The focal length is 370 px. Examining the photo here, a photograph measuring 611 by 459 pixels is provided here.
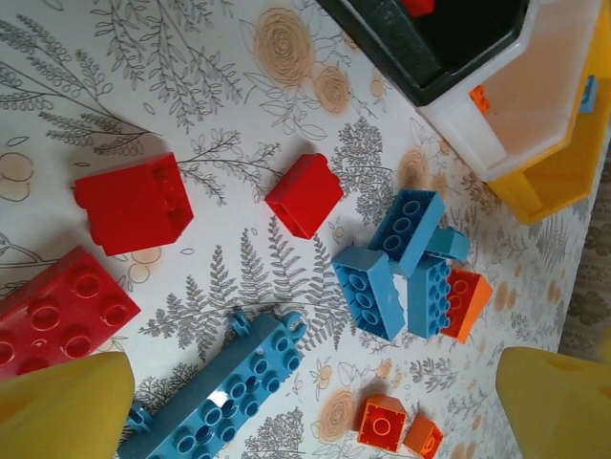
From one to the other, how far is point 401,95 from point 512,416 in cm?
23.7

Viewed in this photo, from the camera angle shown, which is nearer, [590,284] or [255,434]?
[255,434]

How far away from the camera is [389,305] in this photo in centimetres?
24.7

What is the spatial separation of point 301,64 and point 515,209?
28.2cm

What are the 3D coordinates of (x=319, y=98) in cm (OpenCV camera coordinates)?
(0.6, -7.9, 22.3)

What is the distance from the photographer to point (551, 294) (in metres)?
0.612

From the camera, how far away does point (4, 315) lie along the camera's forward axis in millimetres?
122

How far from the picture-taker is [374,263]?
0.231m

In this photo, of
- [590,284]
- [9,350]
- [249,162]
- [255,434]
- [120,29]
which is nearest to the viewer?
[9,350]

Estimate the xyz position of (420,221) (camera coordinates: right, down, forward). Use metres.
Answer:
(0.078, -0.006, 0.259)

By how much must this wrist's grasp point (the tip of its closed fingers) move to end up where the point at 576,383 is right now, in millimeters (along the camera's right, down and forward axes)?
(49, -5, -24)

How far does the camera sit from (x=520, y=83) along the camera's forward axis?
32.5 centimetres

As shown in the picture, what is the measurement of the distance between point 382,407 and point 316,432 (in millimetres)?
56

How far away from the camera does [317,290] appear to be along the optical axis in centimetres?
24.5

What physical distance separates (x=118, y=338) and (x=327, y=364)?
0.146 m

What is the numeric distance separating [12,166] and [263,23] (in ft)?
0.434

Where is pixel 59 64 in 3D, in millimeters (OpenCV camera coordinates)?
(-93, -62, 137)

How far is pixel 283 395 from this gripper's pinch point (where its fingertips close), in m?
0.161

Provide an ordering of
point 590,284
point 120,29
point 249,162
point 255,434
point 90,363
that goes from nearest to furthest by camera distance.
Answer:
1. point 90,363
2. point 120,29
3. point 249,162
4. point 255,434
5. point 590,284

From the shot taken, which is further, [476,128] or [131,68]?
[476,128]

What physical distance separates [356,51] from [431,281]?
0.604ft

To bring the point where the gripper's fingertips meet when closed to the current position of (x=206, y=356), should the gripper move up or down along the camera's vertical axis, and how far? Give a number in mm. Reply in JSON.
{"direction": "down", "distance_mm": 32}

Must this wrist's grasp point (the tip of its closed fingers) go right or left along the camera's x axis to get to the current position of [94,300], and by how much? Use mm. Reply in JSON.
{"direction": "left", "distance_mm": 82}

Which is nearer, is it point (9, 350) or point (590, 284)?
point (9, 350)

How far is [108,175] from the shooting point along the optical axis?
0.444 feet

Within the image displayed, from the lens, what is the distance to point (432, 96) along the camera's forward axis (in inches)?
9.39

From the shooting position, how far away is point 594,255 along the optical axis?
28.96 inches
